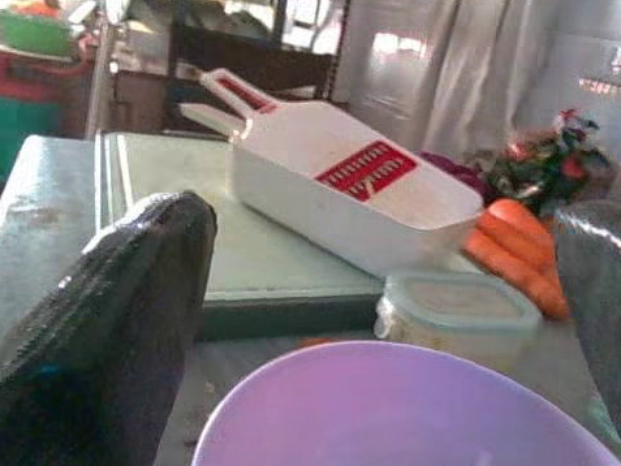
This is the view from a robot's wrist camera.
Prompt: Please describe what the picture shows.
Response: The picture shows a cluttered work surface where a white slicer-like container rests on a pale board, with a purple bowl in the foreground and carrots and a lidded container nearby.

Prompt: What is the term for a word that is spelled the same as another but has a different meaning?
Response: Such a word is called a homograph.

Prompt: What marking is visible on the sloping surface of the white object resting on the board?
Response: It bears a red rectangular panel with white markings.

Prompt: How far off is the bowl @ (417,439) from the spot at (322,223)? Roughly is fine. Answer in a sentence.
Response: The distance is about 20 centimetres.

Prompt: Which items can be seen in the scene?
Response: A purple bowl, a pale board, a white slicer-like container, a small lidded container, carrots and a plant with red parts are in view.

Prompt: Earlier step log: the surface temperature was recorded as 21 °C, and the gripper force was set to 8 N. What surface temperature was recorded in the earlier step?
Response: The recorded surface temperature was 21 °C.

